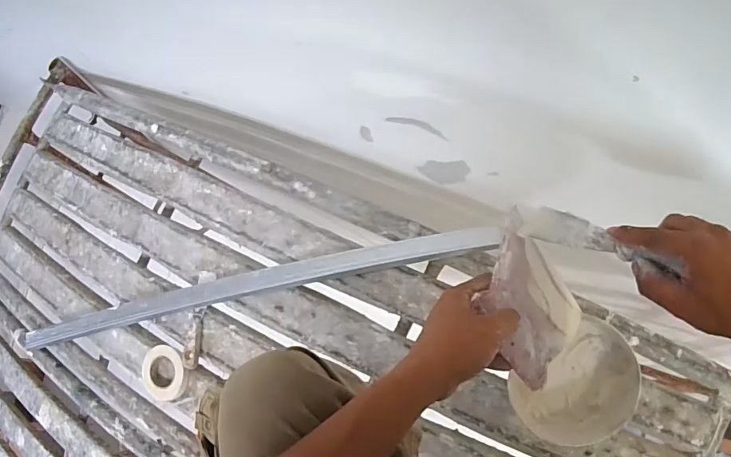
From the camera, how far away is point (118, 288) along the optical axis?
846 millimetres

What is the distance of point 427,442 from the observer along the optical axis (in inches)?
24.73

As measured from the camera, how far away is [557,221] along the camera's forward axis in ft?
1.398

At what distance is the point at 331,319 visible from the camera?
0.724 metres

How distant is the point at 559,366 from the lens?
0.615 meters

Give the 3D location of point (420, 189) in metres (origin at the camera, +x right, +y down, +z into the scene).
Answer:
(0.101, -0.073, 0.921)

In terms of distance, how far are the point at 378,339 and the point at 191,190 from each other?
17.02 inches

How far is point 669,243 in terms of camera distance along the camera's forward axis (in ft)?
1.084

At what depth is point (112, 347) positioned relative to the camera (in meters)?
0.813

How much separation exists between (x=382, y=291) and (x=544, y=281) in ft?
0.910

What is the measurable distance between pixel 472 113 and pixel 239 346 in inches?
19.06

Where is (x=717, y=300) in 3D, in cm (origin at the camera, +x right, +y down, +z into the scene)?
(25.1, 4.4, 28.7)

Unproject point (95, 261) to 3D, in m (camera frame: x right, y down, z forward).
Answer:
(-0.536, 0.034, 0.863)

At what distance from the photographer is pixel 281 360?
373 millimetres

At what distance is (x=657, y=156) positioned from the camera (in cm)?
42.2
